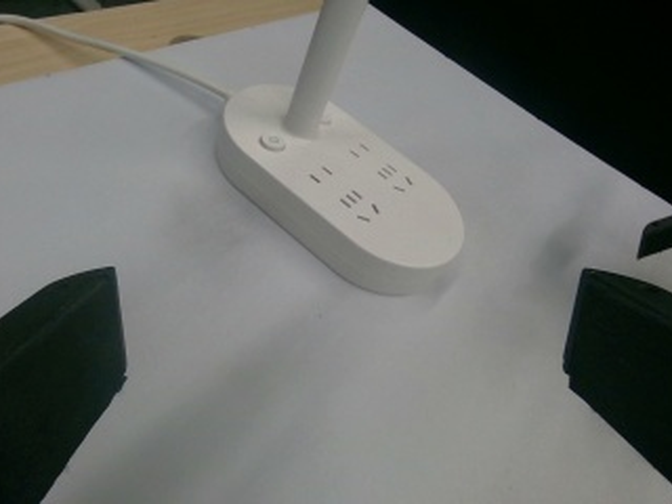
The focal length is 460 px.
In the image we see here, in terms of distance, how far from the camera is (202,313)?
0.23 m

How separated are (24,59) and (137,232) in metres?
0.20

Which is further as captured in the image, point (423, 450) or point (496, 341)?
point (496, 341)

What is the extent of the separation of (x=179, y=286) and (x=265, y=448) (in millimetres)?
91

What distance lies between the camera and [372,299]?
27.3 centimetres

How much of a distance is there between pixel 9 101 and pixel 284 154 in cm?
17.4

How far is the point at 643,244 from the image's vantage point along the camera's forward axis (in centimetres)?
29.9

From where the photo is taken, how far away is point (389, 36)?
20.13 inches

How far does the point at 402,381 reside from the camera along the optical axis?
0.25 metres

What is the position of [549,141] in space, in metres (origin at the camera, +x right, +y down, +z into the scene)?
(0.218, -0.114, 0.484)

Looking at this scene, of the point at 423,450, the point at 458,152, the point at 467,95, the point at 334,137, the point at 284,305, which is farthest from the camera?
the point at 467,95

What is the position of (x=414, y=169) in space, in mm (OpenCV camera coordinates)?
(54, -57, 319)

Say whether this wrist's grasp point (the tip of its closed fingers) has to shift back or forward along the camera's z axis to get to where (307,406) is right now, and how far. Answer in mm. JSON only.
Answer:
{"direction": "forward", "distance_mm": 105}

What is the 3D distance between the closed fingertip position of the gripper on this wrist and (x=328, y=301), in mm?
149

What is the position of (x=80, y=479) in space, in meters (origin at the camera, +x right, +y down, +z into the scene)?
(-0.098, 0.088, 0.167)

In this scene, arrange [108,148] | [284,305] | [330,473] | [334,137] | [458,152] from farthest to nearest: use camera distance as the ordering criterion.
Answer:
1. [458,152]
2. [334,137]
3. [108,148]
4. [284,305]
5. [330,473]

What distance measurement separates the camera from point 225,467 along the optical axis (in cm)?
18.9

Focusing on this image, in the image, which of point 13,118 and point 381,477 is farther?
point 13,118

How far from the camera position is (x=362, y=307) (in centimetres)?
26.7

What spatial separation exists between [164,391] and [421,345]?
0.467 feet

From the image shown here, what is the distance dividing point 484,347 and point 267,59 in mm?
295

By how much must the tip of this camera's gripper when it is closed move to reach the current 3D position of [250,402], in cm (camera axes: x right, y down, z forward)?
(-4.1, 6.2, 9.6)

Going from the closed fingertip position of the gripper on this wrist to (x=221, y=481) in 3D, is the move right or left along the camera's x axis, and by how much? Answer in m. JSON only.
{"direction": "left", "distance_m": 0.049}

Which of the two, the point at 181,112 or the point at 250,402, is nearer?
the point at 250,402

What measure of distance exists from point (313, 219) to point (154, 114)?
14.2cm

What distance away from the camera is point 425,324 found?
0.906 ft

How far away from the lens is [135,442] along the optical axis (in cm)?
18.2
